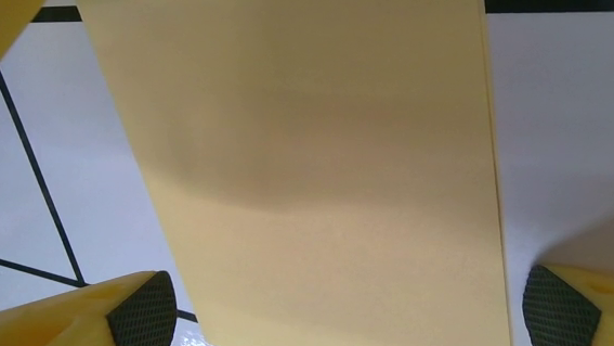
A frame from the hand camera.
lateral gap from the gripper to the sheet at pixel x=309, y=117: left 0.9 centimeters
the sheet camera depth: 9.6 centimeters
EE vertical move in image to aim at the sheet: up
